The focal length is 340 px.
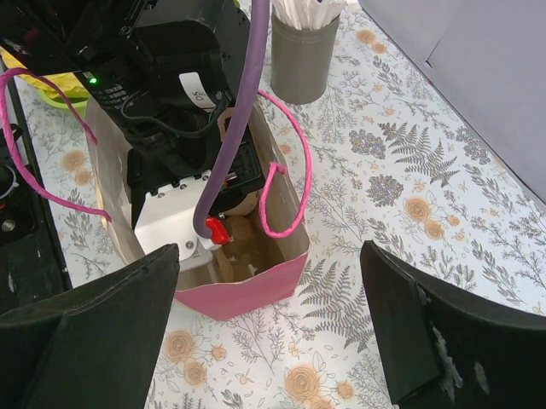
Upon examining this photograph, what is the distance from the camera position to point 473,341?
0.067 m

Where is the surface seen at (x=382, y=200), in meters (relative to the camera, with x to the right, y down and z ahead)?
(0.176, -0.012, 0.540)

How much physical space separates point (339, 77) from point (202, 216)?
0.533 meters

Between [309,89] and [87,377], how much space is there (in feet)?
1.883

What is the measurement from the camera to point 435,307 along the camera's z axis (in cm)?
8.3

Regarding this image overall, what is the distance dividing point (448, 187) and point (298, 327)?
335mm

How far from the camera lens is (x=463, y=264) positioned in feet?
1.641

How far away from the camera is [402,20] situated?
66.4 cm

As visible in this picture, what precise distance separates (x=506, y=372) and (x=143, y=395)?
0.344ft

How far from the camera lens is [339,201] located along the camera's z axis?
539 millimetres

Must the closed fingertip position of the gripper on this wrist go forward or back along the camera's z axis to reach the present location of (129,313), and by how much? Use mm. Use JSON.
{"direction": "back", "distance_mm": 51}

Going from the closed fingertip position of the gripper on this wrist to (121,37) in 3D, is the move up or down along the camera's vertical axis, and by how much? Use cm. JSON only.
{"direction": "up", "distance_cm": 11.2}

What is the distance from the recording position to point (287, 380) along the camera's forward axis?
1.435 ft

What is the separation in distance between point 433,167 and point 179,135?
18.68 inches

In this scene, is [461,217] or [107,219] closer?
[107,219]

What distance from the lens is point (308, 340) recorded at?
0.457 m

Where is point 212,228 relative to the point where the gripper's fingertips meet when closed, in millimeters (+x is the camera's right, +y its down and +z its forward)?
(-42, -4, 90)

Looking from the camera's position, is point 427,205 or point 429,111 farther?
point 429,111

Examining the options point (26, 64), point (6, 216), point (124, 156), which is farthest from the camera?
point (6, 216)

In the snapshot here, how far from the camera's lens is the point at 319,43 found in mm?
499

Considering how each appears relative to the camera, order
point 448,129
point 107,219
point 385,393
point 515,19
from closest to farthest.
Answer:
point 107,219, point 385,393, point 515,19, point 448,129

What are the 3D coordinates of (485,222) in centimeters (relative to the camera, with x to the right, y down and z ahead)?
(33.8, 2.3, 52.7)

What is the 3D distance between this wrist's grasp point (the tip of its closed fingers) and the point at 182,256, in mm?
110

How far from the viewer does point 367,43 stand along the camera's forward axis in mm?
679

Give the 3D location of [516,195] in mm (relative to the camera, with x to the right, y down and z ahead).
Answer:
(401, -21, 547)

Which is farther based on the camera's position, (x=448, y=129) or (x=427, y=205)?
(x=448, y=129)

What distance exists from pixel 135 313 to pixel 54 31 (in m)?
0.154
